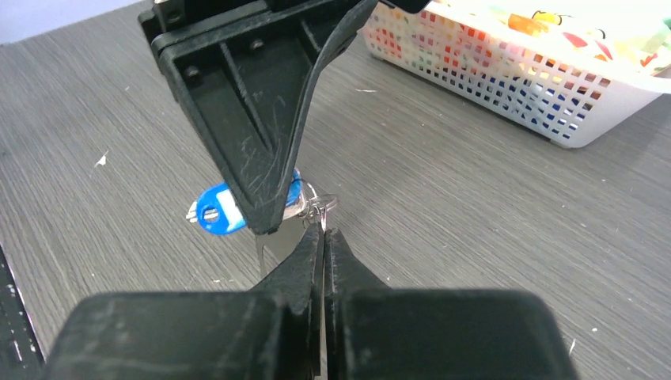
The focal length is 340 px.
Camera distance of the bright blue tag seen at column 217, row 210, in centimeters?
15.0 cm
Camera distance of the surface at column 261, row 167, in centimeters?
14.9 cm
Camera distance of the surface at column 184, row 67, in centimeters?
13.3 cm
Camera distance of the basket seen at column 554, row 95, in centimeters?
29.9 cm
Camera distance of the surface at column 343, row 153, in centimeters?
34.3 cm
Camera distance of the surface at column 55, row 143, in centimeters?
35.5 cm
